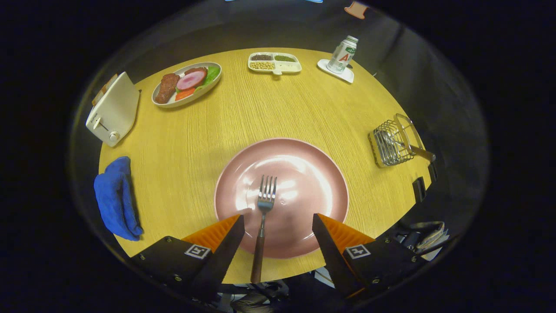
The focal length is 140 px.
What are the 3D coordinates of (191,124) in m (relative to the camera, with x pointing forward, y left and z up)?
(0.230, 0.175, 0.083)

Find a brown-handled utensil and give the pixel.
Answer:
[417, 150]

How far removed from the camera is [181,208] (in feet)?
0.582

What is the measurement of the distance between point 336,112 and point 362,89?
232 mm

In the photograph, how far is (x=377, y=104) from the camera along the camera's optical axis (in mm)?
359

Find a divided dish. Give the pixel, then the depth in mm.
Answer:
(274, 62), 322 mm

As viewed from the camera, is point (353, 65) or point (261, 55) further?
point (353, 65)

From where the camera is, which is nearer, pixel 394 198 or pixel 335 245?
pixel 335 245

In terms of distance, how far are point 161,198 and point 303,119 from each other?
0.317m

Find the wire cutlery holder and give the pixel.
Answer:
[393, 141]

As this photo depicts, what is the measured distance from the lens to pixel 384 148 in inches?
9.65

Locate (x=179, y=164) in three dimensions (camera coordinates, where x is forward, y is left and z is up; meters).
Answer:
(0.201, 0.175, -0.004)

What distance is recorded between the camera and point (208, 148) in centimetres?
22.0

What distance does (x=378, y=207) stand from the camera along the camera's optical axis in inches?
9.07

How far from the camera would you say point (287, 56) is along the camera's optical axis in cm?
35.5

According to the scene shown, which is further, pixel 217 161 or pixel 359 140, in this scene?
pixel 359 140

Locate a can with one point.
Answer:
(342, 54)

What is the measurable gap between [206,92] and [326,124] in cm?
28.1

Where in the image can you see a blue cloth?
(116, 198)

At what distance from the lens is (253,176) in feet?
0.686

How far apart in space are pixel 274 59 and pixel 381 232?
0.597m

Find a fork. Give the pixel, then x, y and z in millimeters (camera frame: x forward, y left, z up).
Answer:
[263,221], at (186, 26, -97)

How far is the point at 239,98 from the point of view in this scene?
0.879 feet
